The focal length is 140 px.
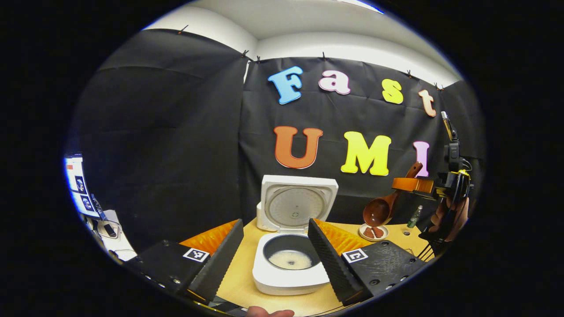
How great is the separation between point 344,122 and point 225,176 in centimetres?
86.9

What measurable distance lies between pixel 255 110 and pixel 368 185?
95.2cm

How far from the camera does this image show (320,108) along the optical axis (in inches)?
33.07

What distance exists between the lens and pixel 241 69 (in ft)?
2.758

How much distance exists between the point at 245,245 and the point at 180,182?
490mm

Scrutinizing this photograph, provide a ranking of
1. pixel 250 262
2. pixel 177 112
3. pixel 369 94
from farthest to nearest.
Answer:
pixel 369 94, pixel 177 112, pixel 250 262

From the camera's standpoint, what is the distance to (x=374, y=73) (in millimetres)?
676

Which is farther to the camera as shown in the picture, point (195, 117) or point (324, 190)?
point (195, 117)

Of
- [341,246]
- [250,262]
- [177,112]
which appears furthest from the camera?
[177,112]

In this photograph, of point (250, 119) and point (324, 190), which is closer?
point (324, 190)

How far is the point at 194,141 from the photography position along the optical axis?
66.5 cm

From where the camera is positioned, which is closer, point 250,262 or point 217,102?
point 250,262

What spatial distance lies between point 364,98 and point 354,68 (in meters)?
0.307

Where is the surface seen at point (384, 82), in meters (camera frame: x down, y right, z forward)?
(-0.636, 0.747, 0.659)

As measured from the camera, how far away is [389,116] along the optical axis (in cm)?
69.3

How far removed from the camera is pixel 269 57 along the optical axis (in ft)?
2.952

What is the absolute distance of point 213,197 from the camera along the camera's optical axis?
0.795 meters

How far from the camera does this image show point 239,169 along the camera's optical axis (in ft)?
3.188

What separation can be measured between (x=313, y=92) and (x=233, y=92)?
1.816 ft

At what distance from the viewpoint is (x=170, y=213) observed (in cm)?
52.9

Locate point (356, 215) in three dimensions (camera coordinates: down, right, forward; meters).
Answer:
(0.416, 0.497, 0.767)

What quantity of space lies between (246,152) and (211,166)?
27.9 centimetres

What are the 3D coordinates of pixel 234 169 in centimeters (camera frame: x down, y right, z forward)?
(7.7, -32.7, 94.1)
